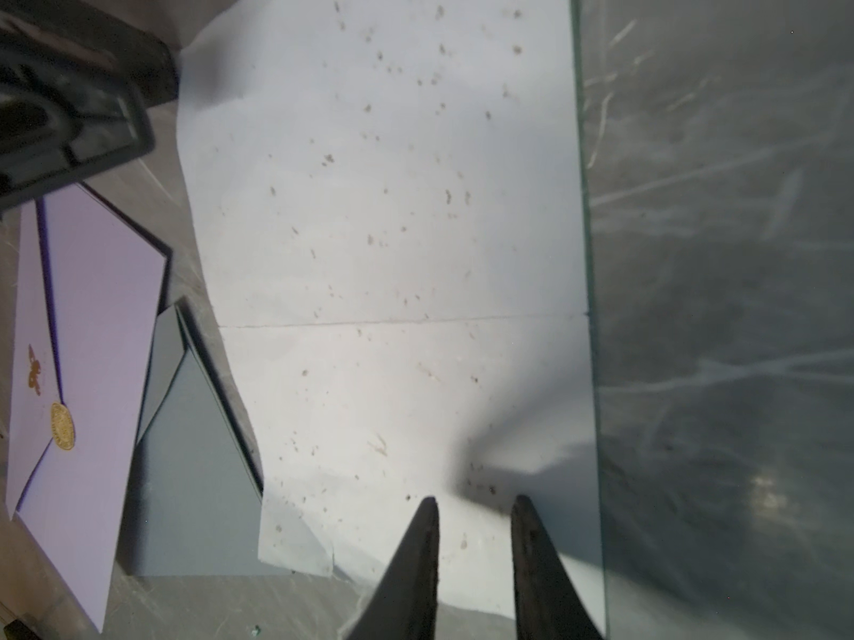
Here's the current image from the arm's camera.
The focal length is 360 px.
With x growing to the right, is centre_x minus the envelope near (89, 311)'s x greater than zero?
Answer: yes
With y growing downward, would a filter keeping objects whose y is smaller than the y of the gold seal near (63, 426) keep the envelope near (89, 311)?
Answer: yes
